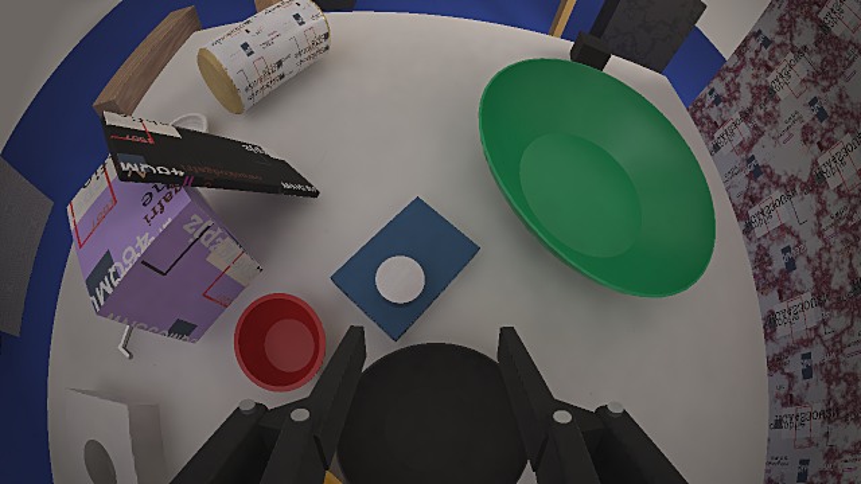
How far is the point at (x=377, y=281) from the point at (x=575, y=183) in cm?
17.8
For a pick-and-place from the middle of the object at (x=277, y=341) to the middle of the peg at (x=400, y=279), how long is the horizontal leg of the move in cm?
7.7
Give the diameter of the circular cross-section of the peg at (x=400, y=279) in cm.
2.7
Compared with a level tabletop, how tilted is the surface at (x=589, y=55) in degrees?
89
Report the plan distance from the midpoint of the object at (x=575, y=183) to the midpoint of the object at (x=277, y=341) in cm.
24.9
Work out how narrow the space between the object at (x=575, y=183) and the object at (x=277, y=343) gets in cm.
11.9
